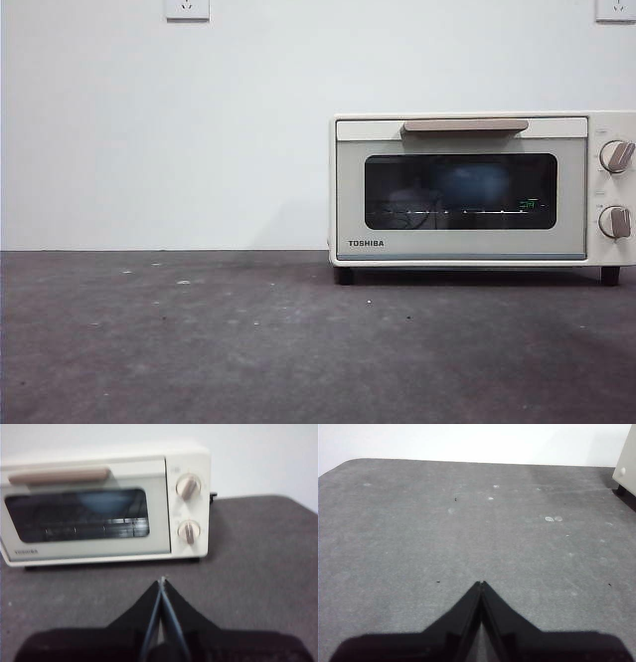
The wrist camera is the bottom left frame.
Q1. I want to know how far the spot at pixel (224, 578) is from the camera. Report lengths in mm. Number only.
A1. 376

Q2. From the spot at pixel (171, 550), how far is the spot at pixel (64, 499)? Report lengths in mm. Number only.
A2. 191

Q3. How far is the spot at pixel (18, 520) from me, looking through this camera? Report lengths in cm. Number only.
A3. 36.4

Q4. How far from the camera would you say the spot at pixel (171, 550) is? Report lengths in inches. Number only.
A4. 15.3

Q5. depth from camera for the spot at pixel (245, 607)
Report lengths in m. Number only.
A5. 0.318

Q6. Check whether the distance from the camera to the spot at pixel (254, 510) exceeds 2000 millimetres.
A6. no

